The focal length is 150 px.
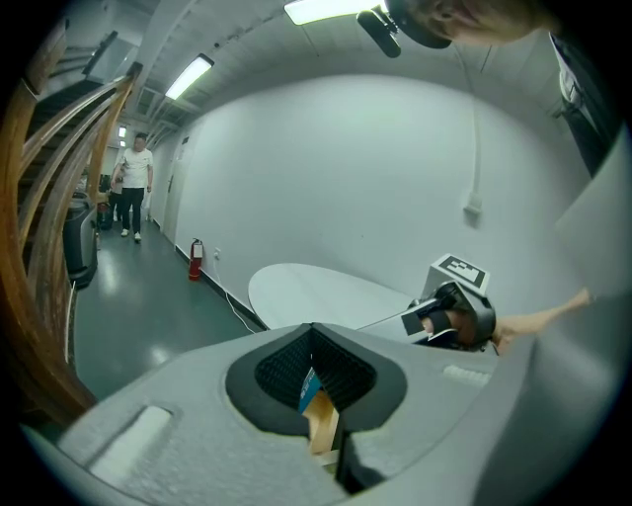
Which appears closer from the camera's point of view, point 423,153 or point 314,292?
point 314,292

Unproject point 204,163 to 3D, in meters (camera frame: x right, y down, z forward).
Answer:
(-1.342, -1.067, 1.432)

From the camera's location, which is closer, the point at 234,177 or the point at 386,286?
the point at 386,286

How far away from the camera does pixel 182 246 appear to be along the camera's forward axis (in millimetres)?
1708

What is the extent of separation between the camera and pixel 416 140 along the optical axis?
64.2 centimetres

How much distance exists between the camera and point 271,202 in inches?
40.85

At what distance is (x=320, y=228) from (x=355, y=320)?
2.022 ft

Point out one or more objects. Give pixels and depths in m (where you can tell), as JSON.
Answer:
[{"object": "person", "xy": [133, 182]}, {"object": "fire extinguisher", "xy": [197, 260], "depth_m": 1.397}]

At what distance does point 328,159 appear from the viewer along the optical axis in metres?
0.85

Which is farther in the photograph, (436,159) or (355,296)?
(436,159)

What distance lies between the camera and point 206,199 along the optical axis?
1.39 m

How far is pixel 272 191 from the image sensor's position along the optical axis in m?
1.03

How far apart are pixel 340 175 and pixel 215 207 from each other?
1.25 metres

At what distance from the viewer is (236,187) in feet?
3.90

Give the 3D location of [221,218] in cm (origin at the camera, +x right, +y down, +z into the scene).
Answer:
(-89.2, -30.5, 128.4)

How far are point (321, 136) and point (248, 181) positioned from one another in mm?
680

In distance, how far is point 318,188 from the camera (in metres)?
0.89

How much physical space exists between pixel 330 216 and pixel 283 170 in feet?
1.64
